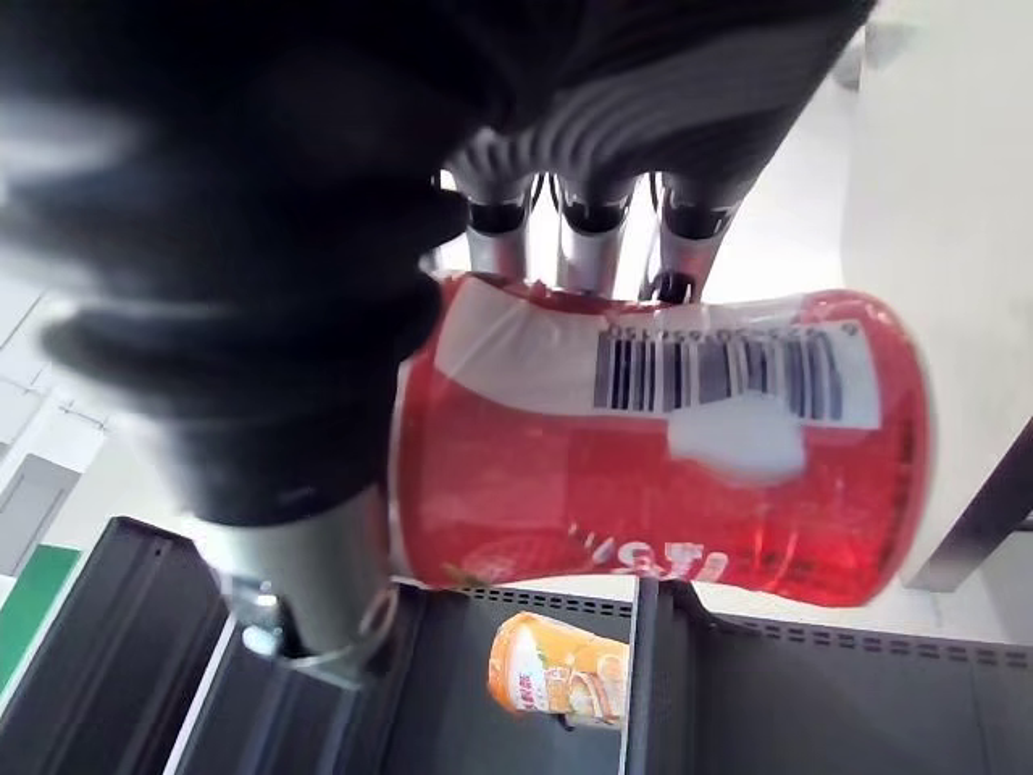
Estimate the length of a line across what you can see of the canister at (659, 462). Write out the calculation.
True span ≈ 5.1 cm
Opposite edges: (654, 575), (667, 306)
Span in pixels = sqrt((667 - 654)^2 + (575 - 306)^2) = 269 px
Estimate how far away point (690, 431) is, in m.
0.085
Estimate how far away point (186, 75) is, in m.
0.033
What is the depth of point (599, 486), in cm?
8.4
